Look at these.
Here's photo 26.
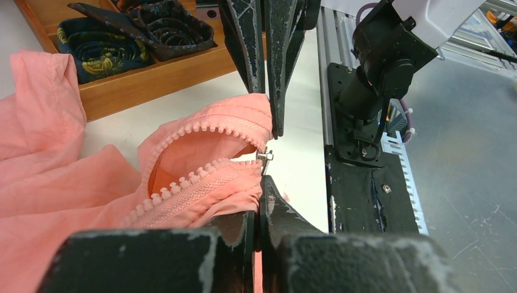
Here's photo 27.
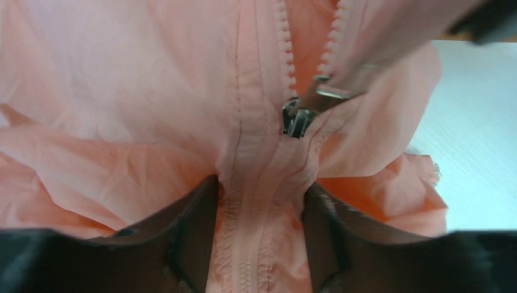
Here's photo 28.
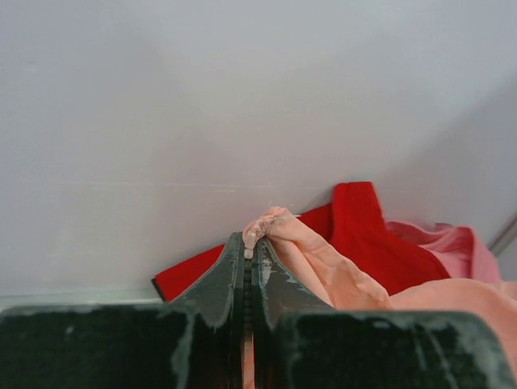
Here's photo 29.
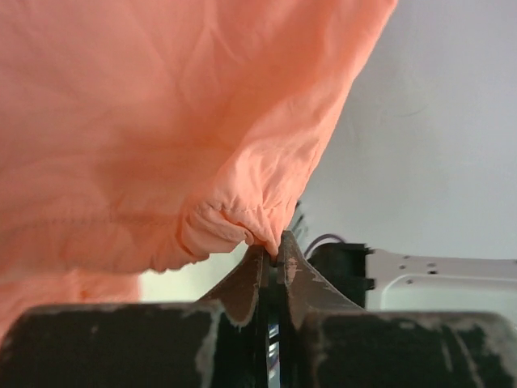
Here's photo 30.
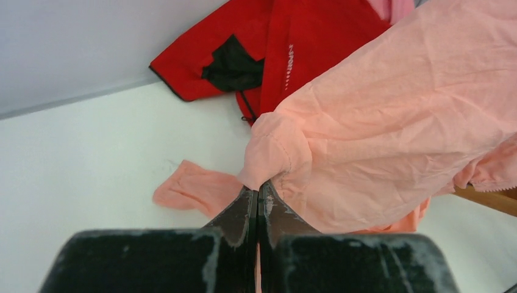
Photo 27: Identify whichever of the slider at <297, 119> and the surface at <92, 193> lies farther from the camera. The surface at <92, 193>
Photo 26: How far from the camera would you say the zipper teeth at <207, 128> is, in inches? Approximately 4.4 inches
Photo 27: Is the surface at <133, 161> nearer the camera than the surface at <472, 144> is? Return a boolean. True
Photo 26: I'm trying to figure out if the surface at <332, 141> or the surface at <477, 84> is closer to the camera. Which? The surface at <332, 141>
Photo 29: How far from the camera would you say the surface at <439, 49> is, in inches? Approximately 21.8 inches
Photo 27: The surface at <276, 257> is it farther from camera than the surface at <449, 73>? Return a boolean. False
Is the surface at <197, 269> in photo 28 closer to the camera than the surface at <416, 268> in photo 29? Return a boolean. False
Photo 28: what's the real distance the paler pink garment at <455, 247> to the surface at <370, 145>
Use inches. Approximately 10.5 inches
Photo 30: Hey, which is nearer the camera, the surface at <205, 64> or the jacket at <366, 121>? The jacket at <366, 121>
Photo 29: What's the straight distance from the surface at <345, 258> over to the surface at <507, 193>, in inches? Approximately 15.7 inches
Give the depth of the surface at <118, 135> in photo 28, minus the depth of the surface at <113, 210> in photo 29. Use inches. 11.1 inches
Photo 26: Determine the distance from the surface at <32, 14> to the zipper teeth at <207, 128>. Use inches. Approximately 12.7 inches
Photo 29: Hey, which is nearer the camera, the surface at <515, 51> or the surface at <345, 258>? The surface at <345, 258>
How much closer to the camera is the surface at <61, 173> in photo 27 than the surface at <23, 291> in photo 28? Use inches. 17.9 inches
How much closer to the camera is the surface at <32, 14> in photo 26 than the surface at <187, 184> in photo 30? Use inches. 8.1 inches
